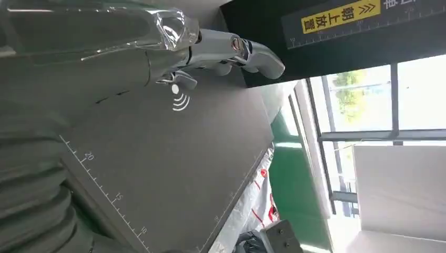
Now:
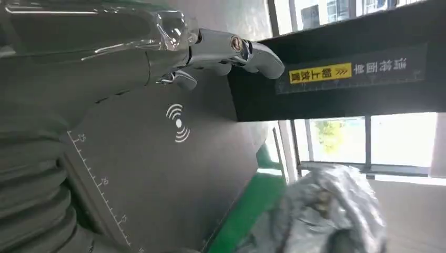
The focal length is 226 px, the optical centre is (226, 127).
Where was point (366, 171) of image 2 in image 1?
[393, 137]
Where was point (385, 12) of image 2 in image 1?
out of view
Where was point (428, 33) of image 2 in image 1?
out of view
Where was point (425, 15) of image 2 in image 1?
out of view
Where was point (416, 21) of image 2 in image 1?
out of view
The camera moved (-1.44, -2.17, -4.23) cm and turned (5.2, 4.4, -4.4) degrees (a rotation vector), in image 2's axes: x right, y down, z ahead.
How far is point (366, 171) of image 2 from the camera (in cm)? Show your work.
Match in image 1: (393, 137)
Lens distortion: small
Without the rotation = (393, 137) rotated by (-5.2, -4.4, 4.4) degrees = (367, 168)
Shift in y = 168 - 171 = -3 px, too small to triangulate
Depth ~ 205.0 cm
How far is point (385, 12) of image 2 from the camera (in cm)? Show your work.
Match in image 1: out of view, so can't triangulate
Depth ~ 28.6 cm
